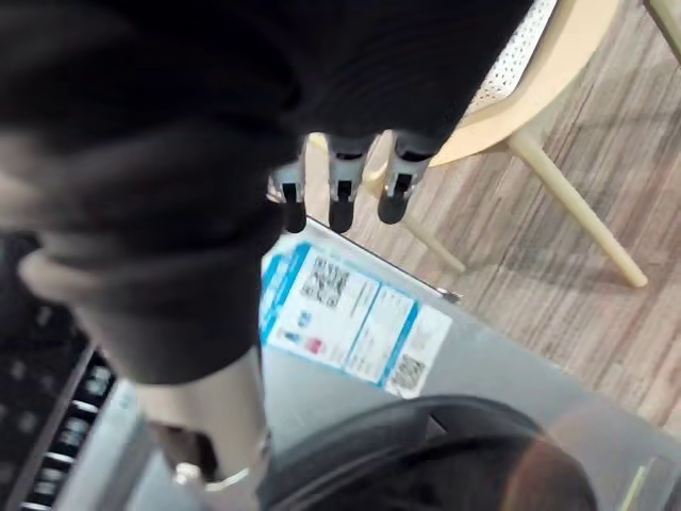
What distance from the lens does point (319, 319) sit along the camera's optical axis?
175 millimetres

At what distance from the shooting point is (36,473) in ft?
0.416

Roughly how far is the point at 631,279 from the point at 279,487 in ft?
2.522

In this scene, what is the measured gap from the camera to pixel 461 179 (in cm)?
104.6

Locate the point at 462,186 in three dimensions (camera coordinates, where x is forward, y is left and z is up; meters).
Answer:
(1.030, -0.420, 0.264)

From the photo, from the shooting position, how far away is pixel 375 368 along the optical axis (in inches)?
7.24

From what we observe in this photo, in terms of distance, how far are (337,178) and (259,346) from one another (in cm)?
10.6

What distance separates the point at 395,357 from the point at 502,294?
0.736m

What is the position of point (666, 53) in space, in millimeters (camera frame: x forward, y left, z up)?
(708, -776, 499)

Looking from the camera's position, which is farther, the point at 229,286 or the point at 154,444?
the point at 154,444

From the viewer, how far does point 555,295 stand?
719 millimetres

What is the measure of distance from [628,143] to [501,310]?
472mm

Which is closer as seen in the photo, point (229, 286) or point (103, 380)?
point (229, 286)

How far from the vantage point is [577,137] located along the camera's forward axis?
811 mm

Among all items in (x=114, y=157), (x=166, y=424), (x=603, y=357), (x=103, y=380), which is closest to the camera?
(x=114, y=157)

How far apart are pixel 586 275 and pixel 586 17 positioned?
513 mm

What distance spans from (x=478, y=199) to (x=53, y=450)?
1042 millimetres

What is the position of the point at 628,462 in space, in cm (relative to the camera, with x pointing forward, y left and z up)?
(28.8, -27.3, -17.8)

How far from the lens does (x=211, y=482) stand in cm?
6.6

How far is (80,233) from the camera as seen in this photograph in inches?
1.61

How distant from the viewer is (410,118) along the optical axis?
0.202ft

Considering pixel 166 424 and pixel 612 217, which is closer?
pixel 166 424

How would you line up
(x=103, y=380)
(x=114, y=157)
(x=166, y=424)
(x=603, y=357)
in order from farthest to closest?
(x=603, y=357) > (x=103, y=380) > (x=166, y=424) > (x=114, y=157)
